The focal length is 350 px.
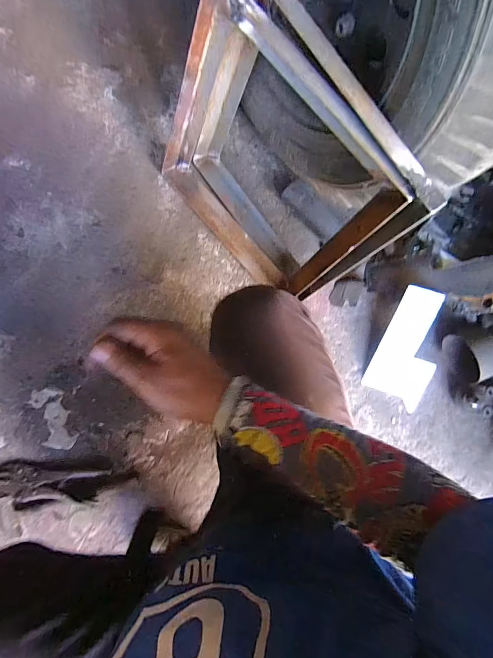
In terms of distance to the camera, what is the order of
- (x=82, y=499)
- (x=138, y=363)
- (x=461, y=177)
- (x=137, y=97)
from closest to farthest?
(x=138, y=363) → (x=461, y=177) → (x=82, y=499) → (x=137, y=97)

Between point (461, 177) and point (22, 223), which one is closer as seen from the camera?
point (461, 177)

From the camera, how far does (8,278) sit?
0.73m

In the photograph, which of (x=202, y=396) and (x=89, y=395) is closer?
(x=202, y=396)

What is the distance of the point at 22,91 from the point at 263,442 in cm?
91.2

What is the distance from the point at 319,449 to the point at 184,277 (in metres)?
0.56

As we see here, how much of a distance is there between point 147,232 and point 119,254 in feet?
0.25

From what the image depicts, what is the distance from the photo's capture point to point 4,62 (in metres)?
0.76

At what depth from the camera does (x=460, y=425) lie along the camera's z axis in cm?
79.1

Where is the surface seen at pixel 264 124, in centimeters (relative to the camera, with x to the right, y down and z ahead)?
(3.7, -42.2, 71.9)

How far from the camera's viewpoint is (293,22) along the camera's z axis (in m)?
0.45

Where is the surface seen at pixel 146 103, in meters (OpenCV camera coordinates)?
(-0.226, -0.510, 0.786)

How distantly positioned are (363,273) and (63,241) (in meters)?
0.66

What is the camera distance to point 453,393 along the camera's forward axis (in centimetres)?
78.4

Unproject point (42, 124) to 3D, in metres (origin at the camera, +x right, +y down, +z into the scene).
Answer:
(-0.442, -0.443, 0.756)

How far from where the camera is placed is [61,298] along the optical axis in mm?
736

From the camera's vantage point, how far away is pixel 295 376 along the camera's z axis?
15.98 inches

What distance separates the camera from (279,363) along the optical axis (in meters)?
0.41

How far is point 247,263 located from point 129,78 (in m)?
0.51

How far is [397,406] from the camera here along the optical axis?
0.78 metres

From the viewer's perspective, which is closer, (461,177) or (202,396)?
(202,396)

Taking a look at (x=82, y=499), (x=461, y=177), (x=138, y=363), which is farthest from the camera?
(x=82, y=499)

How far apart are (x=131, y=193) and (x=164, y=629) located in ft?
2.46
